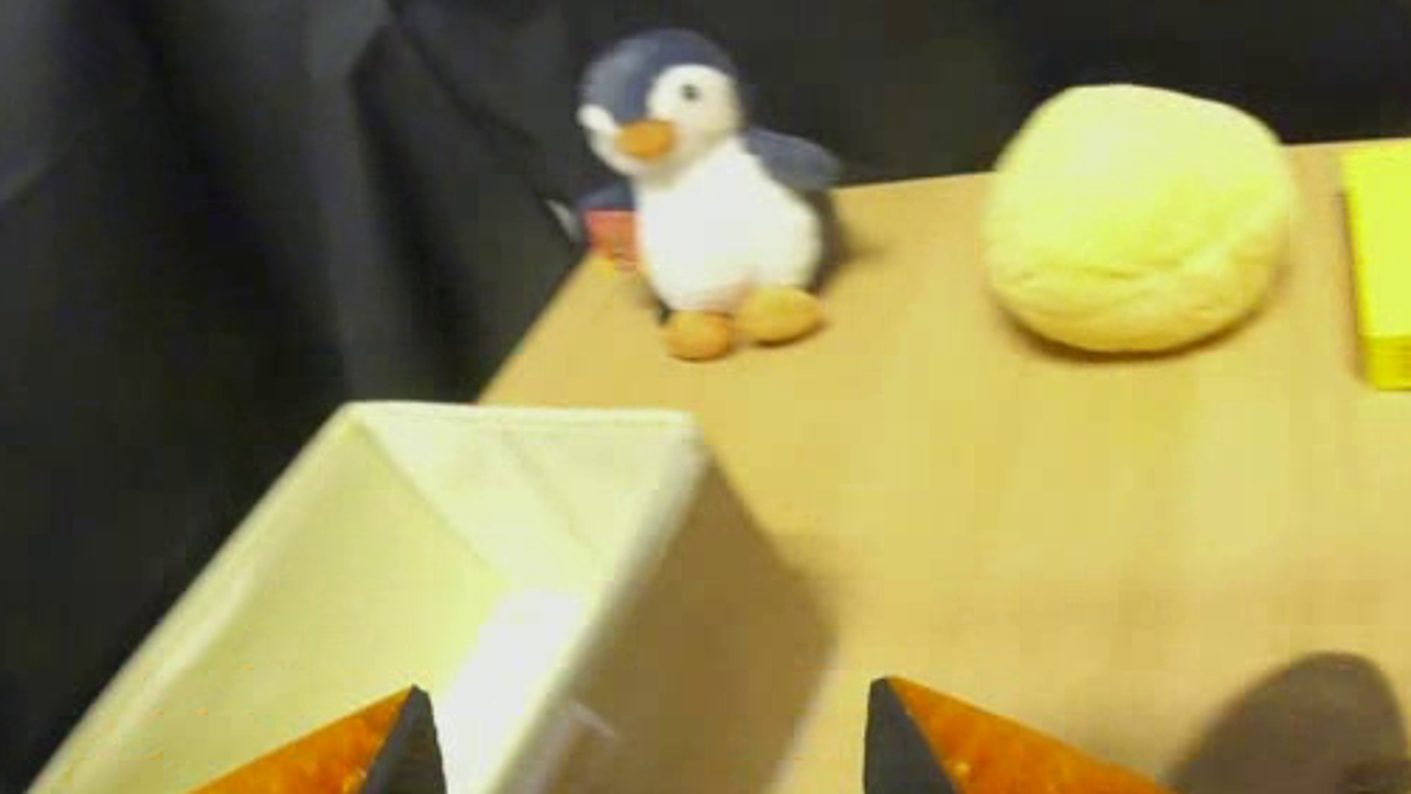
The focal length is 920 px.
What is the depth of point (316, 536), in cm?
38.4
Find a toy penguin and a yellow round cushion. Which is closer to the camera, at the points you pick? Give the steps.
Toy penguin: at (733, 178), depth ≈ 57.0 cm
Yellow round cushion: at (1144, 192), depth ≈ 39.4 cm
Comparison: 39.4 < 57.0
Closer: yellow round cushion
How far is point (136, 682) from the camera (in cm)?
30.7
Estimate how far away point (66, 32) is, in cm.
74.6
